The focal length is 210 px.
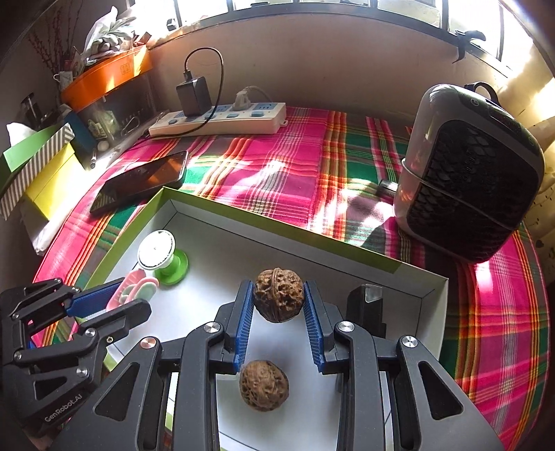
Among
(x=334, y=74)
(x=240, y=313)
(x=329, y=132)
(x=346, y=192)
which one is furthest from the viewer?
(x=334, y=74)

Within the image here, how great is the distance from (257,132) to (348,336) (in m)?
0.289

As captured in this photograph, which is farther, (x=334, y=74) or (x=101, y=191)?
(x=334, y=74)

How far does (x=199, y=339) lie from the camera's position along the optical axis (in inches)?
2.78

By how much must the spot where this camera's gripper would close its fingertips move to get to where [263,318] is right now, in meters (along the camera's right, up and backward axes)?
(-0.009, -0.022, -0.007)

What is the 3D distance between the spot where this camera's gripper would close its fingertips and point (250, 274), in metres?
0.034

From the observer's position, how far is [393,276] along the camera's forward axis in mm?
126

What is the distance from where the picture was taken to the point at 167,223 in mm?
193

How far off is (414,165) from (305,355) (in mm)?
148

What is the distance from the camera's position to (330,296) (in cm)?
14.1

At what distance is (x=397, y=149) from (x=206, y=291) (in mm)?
296

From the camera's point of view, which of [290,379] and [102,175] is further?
[102,175]

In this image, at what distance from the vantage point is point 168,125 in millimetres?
313

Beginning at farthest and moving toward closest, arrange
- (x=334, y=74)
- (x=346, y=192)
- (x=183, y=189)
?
(x=334, y=74) → (x=183, y=189) → (x=346, y=192)

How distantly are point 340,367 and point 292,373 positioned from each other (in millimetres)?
62

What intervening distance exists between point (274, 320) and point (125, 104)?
1.847 feet

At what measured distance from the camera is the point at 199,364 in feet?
0.190

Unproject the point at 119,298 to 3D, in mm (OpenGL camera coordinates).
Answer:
(-115, -48, -121)

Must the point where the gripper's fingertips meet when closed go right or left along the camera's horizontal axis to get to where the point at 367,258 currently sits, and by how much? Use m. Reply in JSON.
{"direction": "right", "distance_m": 0.056}

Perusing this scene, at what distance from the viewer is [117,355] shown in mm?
116

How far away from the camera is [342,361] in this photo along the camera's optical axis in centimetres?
6.5

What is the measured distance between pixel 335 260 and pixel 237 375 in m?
0.102

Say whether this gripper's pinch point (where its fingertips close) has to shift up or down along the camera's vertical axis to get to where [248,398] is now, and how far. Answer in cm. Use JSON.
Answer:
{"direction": "down", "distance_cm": 5.2}

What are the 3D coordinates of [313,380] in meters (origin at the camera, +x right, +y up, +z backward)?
(0.023, -0.092, -0.109)

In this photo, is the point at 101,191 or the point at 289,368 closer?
the point at 289,368

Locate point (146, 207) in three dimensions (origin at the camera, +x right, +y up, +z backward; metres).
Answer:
(-0.115, 0.022, -0.164)

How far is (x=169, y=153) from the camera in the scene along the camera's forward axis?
294 mm
